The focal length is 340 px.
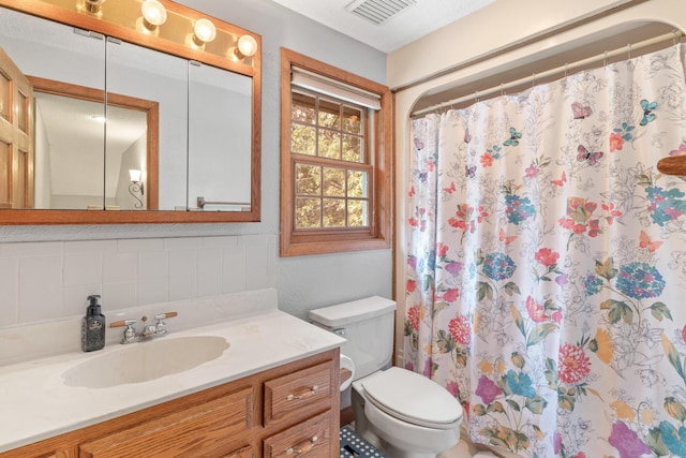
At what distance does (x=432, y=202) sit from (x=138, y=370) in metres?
1.68

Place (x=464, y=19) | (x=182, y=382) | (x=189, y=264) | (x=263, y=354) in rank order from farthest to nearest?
1. (x=464, y=19)
2. (x=189, y=264)
3. (x=263, y=354)
4. (x=182, y=382)

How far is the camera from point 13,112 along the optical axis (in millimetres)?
1082

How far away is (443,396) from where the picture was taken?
5.35 feet

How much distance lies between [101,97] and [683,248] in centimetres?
220

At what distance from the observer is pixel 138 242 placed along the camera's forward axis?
136 cm

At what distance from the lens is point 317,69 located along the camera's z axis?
6.15 ft

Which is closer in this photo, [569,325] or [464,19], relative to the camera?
[569,325]

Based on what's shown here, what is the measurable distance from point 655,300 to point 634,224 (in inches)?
11.9

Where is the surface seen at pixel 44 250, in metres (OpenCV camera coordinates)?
(-1.03, 0.07, 1.18)

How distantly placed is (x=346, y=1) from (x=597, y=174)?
1420 millimetres

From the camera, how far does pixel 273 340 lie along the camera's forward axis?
1302 millimetres

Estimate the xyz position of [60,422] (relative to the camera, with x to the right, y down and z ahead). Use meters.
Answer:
(-0.66, 0.45, 0.79)

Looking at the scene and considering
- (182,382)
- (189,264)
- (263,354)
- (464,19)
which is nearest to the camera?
(182,382)

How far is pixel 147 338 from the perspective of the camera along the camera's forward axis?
4.27ft

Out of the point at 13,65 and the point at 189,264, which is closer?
the point at 13,65

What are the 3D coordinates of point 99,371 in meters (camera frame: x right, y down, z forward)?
(-0.82, 0.48, 1.14)

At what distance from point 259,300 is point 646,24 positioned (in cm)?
207

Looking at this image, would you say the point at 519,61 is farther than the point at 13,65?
Yes

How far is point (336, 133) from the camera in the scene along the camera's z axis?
7.00 feet

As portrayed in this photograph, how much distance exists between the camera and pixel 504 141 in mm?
1760

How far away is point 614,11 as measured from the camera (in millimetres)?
1380

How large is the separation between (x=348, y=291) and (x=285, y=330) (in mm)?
700
